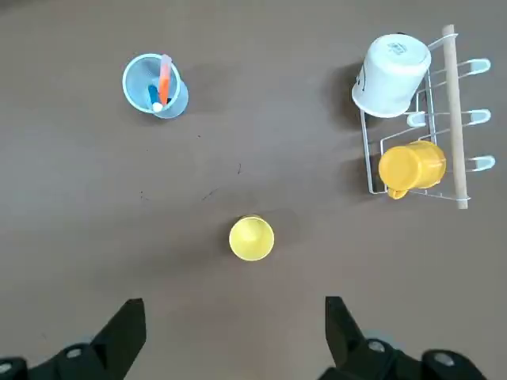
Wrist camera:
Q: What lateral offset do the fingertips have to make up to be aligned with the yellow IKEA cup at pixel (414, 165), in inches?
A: right 9.1
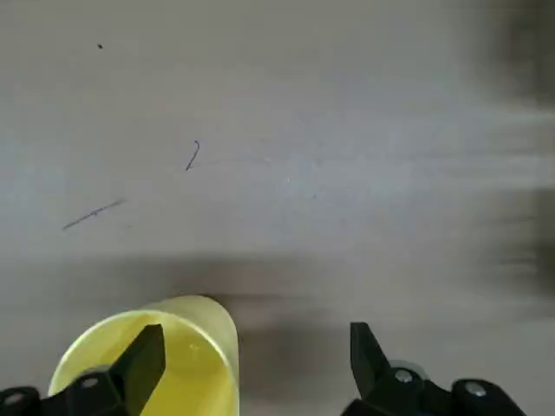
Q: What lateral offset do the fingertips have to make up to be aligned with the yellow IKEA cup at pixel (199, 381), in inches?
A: left 1.5
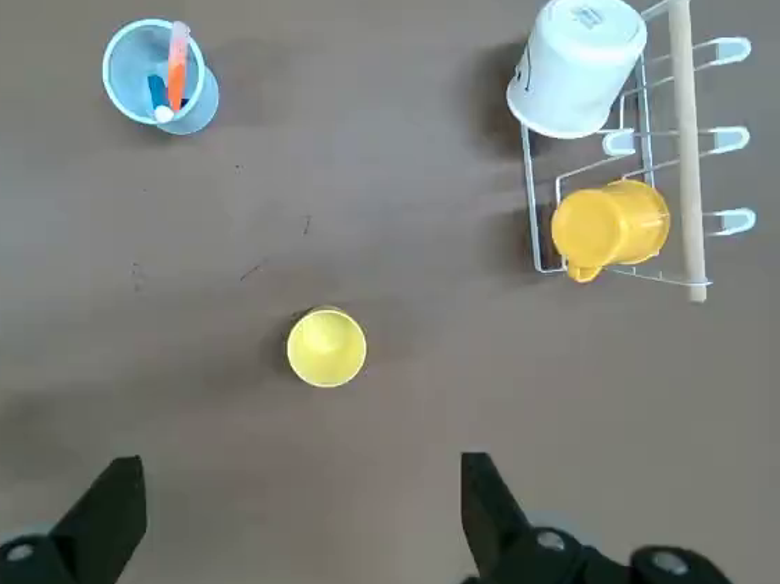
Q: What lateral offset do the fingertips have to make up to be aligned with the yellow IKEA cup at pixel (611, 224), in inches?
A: right 8.9
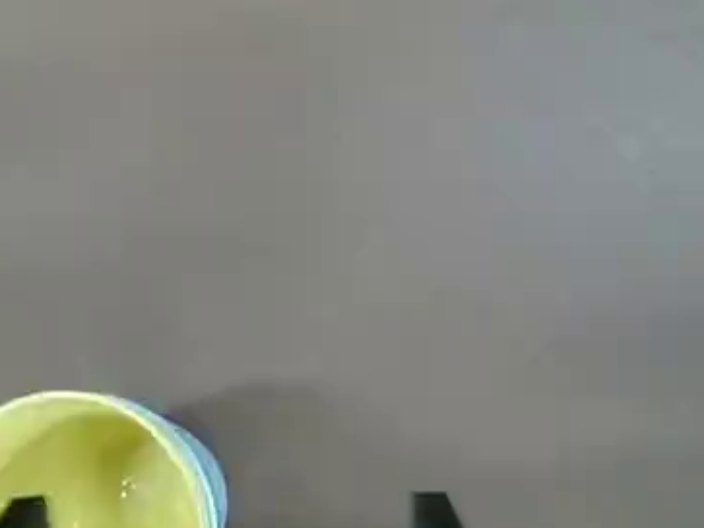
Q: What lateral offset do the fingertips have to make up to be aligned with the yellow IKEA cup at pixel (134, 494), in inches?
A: left 1.6
